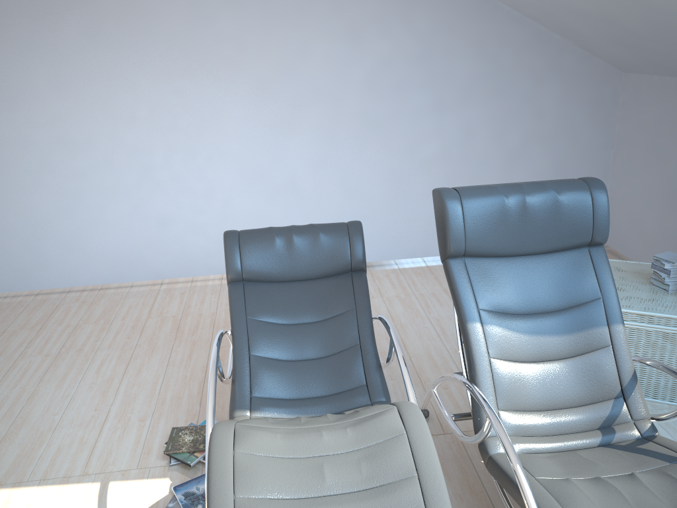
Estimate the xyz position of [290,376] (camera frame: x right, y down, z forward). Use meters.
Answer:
(-0.22, 0.56, 2.69)

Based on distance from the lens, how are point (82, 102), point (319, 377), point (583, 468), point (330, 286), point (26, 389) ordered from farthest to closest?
point (82, 102) → point (26, 389) → point (330, 286) → point (319, 377) → point (583, 468)

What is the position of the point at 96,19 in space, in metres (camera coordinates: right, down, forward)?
(-1.72, -1.67, 4.17)

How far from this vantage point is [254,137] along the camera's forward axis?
4.58 m

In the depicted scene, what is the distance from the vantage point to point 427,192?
4.91 meters

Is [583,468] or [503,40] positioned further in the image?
[503,40]

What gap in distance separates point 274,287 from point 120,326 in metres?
1.76

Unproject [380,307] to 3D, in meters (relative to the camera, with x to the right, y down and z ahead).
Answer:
(0.31, 0.39, 4.31)

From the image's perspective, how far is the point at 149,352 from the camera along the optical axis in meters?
3.83

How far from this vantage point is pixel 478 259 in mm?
2505

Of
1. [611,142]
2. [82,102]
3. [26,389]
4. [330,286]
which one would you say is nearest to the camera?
[330,286]

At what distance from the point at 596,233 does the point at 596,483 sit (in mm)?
1056

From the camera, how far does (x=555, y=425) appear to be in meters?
2.30

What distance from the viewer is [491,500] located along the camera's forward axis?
2.50 m

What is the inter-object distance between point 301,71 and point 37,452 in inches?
121

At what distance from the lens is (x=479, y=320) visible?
238 cm

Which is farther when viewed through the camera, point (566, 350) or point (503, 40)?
point (503, 40)

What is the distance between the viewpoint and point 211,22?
427 cm

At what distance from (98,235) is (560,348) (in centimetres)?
369

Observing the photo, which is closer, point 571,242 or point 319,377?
point 571,242

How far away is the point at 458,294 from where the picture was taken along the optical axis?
2.42m

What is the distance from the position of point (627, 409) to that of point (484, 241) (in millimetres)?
862

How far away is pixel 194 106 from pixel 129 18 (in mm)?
738
